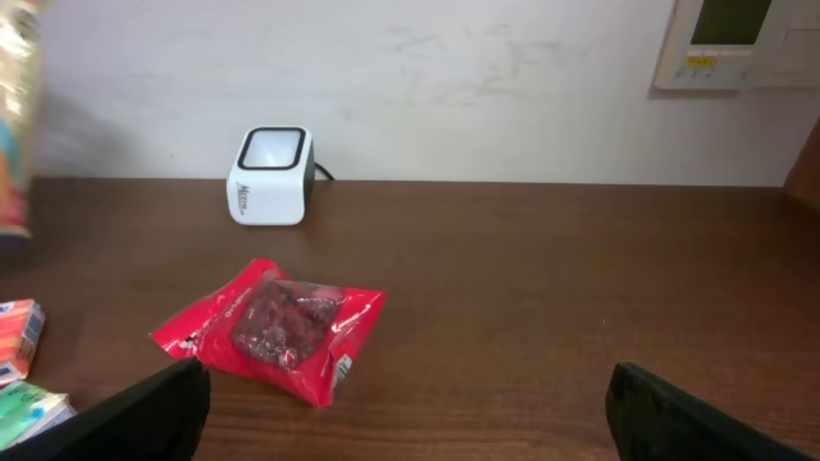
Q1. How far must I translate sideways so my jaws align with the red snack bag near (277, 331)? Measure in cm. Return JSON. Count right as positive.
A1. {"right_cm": -9.1}

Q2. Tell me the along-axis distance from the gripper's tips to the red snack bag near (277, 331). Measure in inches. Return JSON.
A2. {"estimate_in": 6.4}

